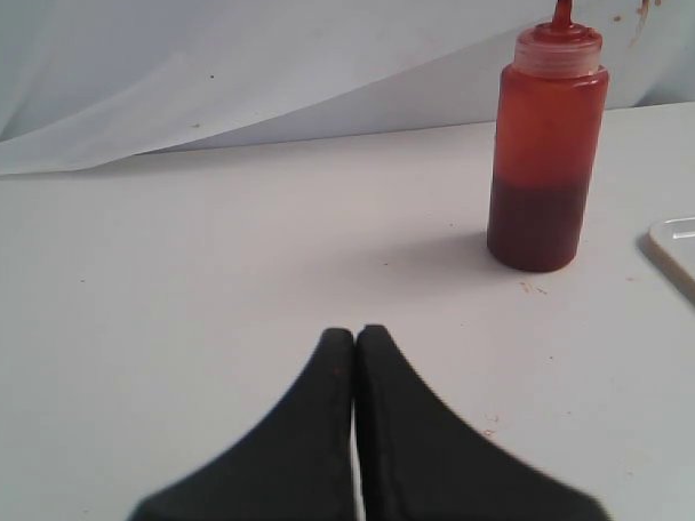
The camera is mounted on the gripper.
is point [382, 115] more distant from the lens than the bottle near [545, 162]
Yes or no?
Yes.
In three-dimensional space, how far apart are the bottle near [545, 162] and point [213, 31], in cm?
38.4
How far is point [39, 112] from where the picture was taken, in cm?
63.2
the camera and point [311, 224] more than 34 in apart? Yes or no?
No.
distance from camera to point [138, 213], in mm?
577
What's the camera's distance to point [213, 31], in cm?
59.3
